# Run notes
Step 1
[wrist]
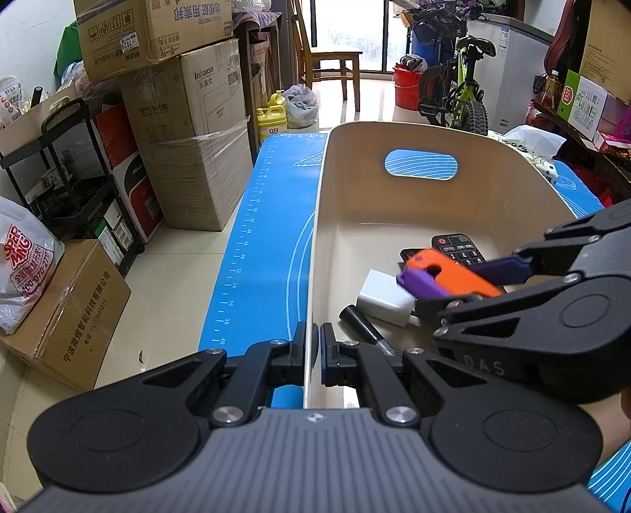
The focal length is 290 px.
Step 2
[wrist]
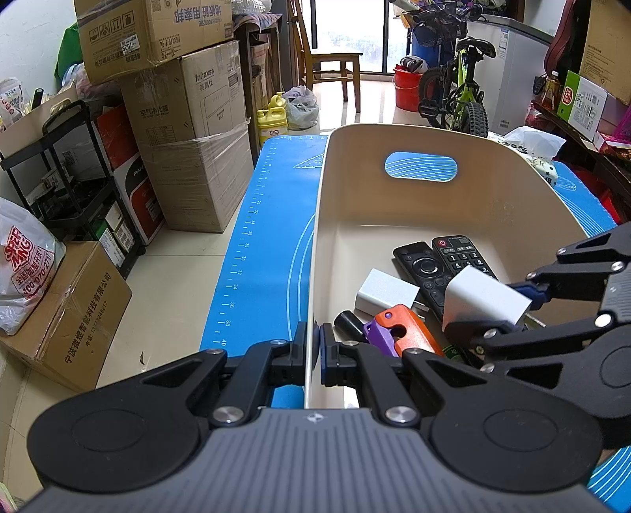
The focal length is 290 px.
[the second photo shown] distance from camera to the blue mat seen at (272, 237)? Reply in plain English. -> From the lens, the blue mat seen at (272, 237) is about 329 mm away.
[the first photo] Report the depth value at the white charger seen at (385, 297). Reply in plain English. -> From where the picture was taken, the white charger seen at (385, 297) is about 234 mm away.
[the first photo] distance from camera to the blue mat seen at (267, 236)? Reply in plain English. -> From the lens, the blue mat seen at (267, 236) is about 327 mm away.
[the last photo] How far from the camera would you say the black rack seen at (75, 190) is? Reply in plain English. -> Looking through the camera, the black rack seen at (75, 190) is about 684 mm away.
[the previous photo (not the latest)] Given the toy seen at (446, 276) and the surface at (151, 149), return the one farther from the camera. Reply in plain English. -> Seen from the camera, of the toy seen at (446, 276) and the surface at (151, 149) the further one is the surface at (151, 149).
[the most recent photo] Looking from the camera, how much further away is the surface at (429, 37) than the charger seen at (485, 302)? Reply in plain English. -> Along the optical axis, the surface at (429, 37) is offset behind the charger seen at (485, 302) by 900 mm.
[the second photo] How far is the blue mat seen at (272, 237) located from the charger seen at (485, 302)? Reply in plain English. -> As the crow flies, the blue mat seen at (272, 237) to the charger seen at (485, 302) is 239 mm.
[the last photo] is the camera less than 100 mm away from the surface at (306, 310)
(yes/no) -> No
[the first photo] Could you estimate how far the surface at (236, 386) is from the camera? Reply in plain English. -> The surface at (236, 386) sits 69 mm from the camera.
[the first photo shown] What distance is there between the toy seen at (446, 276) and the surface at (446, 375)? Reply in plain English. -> distance from the toy seen at (446, 276) to the surface at (446, 375) is roughly 111 mm
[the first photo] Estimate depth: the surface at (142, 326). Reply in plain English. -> The depth of the surface at (142, 326) is 758 mm.
